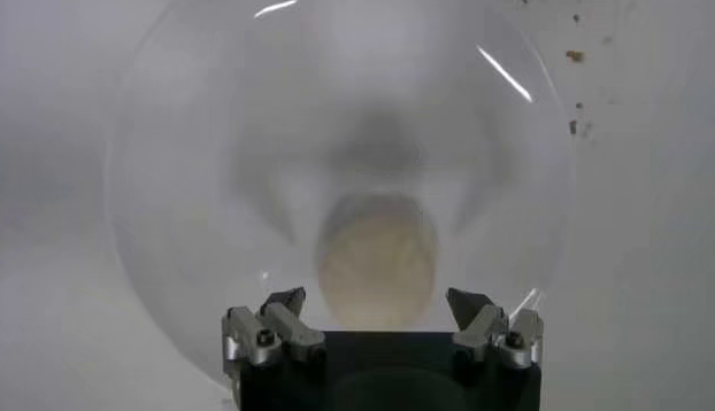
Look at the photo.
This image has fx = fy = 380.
Question: What's the camera's distance to pixel (482, 14)?
Answer: 261 mm

Question: How far does pixel (592, 357) lie from the point of view of this shot?
Answer: 296 mm

Question: Along the viewing direction, how far away is pixel (217, 75)?
Answer: 253 mm

Question: distance from camera to pixel (187, 204)?
Answer: 257 mm

Question: Need depth of pixel (152, 111) from the camera.
Answer: 245 mm

Question: Estimate depth: pixel (1, 134).
Answer: 250 mm

Question: From where this photo was taken, how far away is pixel (200, 132)?
Answer: 255 mm

Question: What distance is there between pixel (592, 357) and pixel (152, 111)?
Answer: 373 mm

